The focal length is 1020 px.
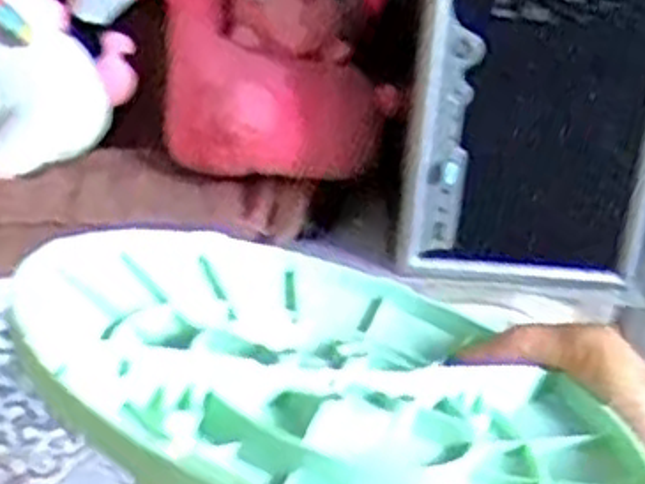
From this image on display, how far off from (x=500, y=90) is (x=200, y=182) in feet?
0.839

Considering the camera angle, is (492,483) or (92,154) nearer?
(492,483)

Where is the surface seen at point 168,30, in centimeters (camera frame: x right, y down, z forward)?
(-12.8, -17.6, 87.4)

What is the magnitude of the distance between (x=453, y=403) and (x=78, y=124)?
565 mm

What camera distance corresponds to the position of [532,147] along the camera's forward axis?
86.0cm

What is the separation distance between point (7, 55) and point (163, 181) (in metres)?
0.151

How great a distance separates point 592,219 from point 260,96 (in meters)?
0.333

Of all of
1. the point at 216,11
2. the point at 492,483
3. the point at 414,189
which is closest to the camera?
the point at 492,483

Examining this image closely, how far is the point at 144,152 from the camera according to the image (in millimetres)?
878

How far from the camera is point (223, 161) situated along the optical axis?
0.828 metres

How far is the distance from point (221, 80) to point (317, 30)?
8.3 centimetres

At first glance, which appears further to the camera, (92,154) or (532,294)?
(92,154)

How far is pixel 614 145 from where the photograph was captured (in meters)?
0.777

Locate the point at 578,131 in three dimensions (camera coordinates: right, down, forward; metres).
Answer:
(0.197, -0.085, 0.787)

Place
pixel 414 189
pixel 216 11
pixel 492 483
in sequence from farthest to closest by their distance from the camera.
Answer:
pixel 216 11
pixel 414 189
pixel 492 483

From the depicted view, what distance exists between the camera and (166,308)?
39.9 centimetres

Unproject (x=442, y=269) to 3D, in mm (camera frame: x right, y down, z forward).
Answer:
(93, 21, 788)

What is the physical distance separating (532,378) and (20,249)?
0.466 meters

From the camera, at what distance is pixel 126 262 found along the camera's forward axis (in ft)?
1.325

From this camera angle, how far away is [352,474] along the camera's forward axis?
31.2cm

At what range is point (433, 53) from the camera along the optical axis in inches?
28.38

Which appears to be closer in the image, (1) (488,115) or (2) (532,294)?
(2) (532,294)

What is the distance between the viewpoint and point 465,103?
28.91 inches
